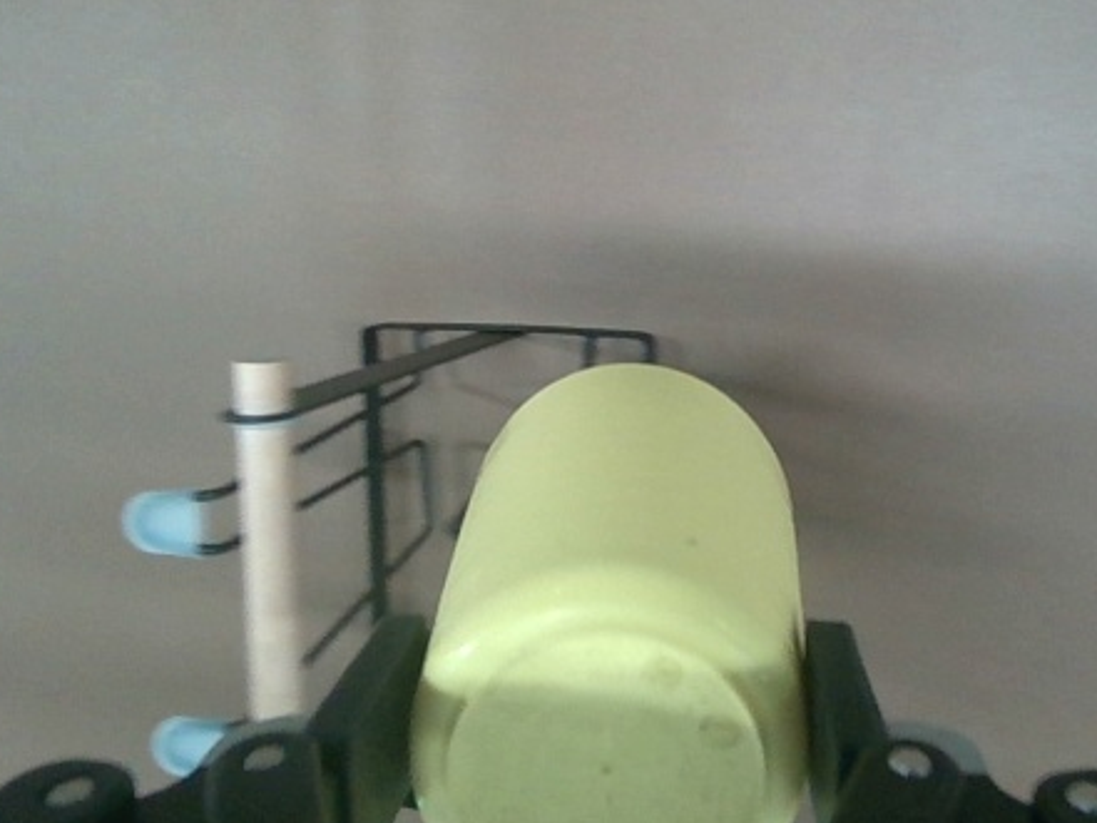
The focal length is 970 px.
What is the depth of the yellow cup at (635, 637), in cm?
14.1
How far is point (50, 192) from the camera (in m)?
0.462
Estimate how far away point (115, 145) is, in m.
0.452
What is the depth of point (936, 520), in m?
0.391
